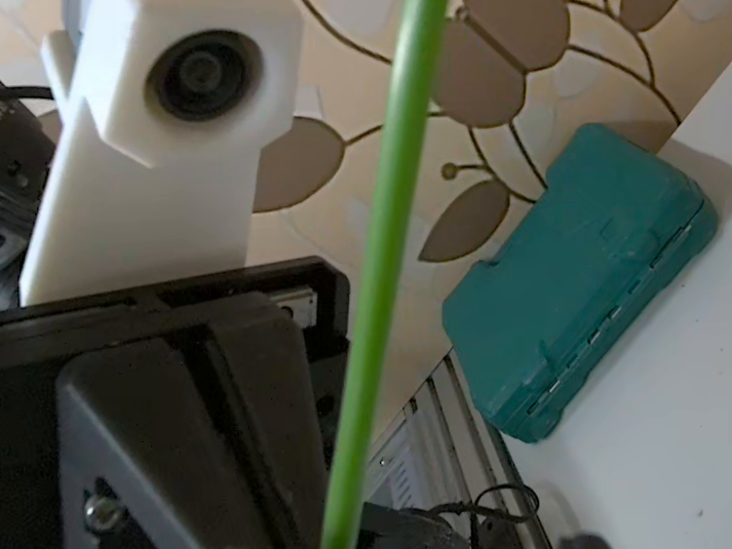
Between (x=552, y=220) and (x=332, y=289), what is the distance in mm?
462

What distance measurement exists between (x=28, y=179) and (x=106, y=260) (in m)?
0.084

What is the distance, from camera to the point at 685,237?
50.9 centimetres

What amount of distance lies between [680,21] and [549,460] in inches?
15.76

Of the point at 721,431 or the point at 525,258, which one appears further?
the point at 525,258

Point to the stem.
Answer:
(411, 72)

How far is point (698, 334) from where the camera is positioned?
0.490 metres

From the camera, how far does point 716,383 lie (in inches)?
18.05

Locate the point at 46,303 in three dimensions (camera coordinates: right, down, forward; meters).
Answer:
(-0.072, 0.005, 0.162)

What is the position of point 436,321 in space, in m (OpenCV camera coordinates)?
(0.079, 0.043, 0.748)

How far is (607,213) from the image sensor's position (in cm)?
55.3

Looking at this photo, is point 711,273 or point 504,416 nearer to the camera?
point 711,273

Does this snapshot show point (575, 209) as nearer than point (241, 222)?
No

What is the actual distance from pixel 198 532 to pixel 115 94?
0.072 m

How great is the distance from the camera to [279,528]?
13.0 cm

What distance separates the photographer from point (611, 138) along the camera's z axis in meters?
0.603

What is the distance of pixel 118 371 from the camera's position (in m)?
0.147

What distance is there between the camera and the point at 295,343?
6.29 inches
